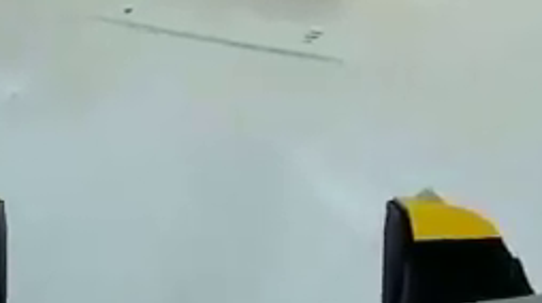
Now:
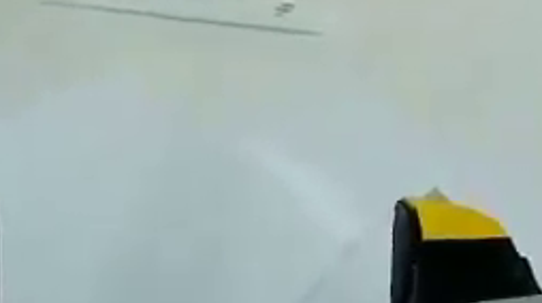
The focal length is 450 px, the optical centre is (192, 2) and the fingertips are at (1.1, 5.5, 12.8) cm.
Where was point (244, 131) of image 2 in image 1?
[264, 149]
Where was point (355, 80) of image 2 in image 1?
[373, 104]
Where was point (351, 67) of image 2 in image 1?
[369, 92]
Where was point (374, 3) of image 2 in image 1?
[390, 33]
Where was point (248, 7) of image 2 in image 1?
[272, 31]
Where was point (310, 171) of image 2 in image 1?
[332, 183]
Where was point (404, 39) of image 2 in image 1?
[417, 69]
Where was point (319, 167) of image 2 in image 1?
[340, 180]
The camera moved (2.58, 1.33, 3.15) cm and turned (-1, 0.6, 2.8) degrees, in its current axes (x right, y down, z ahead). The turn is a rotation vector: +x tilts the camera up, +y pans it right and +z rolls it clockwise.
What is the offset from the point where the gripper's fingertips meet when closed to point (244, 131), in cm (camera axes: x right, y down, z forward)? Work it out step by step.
In image 1: (264, 149)
Lens distortion: too large to triangulate
Depth: about 21.3 cm
Right of the camera: about 2.5 cm
Down from the camera: about 6.3 cm
From the fingertips = (right, down, depth) - fingertips = (2.5, 6.3, 21.3) - (1.1, 5.5, 12.8) = (1.4, 0.8, 8.5) cm
If I closed now, would that point be between the fingertips? no
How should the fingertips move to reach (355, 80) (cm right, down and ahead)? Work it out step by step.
In image 1: (373, 104)
Lens distortion: too large to triangulate
Depth: about 24.3 cm
Right of the camera: about 9.3 cm
Down from the camera: about 4.4 cm
From the fingertips = (right, down, depth) - fingertips = (9.3, 4.4, 24.3) - (1.1, 5.5, 12.8) = (8.2, -1.1, 11.5) cm
If I closed now, would that point be between the fingertips? no
